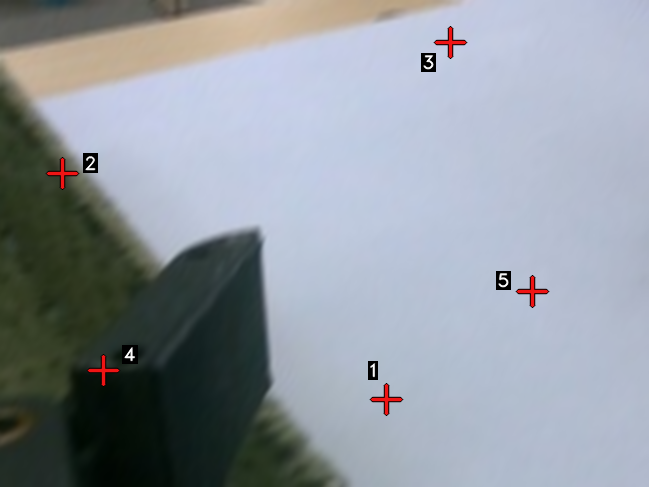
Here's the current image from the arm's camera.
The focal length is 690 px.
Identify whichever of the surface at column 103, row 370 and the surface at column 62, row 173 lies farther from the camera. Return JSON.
{"result": "surface at column 62, row 173"}
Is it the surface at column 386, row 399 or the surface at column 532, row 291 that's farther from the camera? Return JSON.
{"result": "surface at column 532, row 291"}
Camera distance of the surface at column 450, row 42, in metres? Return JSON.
{"result_m": 0.54}
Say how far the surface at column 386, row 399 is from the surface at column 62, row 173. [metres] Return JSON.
{"result_m": 0.16}
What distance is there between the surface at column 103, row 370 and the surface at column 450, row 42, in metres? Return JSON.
{"result_m": 0.51}
